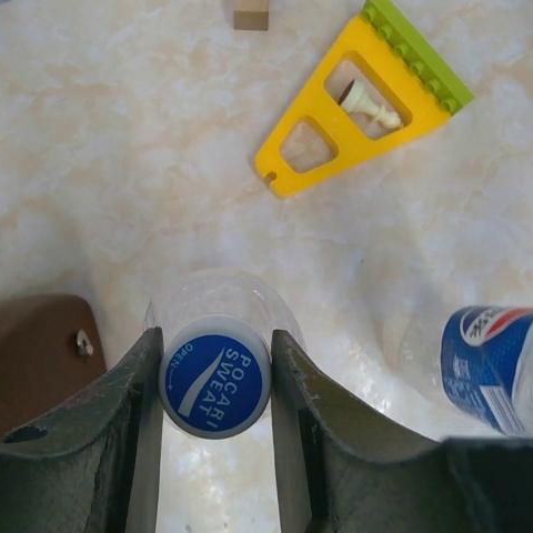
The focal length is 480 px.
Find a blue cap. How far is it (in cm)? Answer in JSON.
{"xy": [214, 378], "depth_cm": 12.2}
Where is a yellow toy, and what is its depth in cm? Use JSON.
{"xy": [381, 43], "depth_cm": 32.6}
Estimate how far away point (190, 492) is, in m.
0.332
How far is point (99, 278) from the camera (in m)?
0.340
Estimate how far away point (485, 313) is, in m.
0.241
